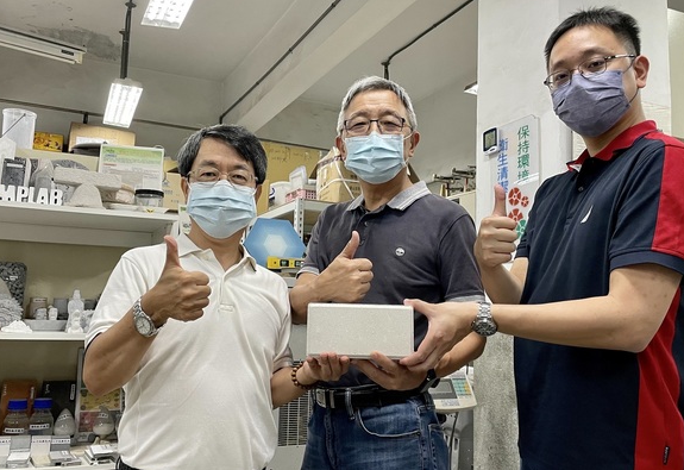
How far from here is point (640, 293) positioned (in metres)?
1.01

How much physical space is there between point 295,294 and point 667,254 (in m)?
0.84

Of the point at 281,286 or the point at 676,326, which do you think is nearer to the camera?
the point at 676,326

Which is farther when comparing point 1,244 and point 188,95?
point 188,95

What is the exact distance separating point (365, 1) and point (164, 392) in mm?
3361

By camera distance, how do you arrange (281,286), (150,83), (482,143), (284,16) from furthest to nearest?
(150,83), (284,16), (482,143), (281,286)

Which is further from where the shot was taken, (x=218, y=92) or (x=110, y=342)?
(x=218, y=92)

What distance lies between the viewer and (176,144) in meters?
6.87

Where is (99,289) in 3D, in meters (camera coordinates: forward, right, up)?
(2.91, -1.23, -0.28)

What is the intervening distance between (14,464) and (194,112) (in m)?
5.24

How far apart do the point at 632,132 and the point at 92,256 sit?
2565 mm

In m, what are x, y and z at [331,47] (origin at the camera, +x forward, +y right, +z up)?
(4.59, -0.09, 1.49)

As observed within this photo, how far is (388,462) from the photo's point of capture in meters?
1.31

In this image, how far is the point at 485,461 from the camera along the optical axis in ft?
7.63

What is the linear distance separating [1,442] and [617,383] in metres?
2.42

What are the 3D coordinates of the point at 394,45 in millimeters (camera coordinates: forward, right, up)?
(5656, 507, 1840)

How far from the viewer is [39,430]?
253cm

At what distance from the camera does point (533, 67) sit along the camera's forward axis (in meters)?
2.33

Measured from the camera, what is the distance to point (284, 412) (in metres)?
2.55

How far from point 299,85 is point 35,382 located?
355 centimetres

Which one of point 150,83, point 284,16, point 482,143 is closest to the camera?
point 482,143

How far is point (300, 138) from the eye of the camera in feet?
23.5

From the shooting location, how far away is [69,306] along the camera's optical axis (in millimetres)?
2598
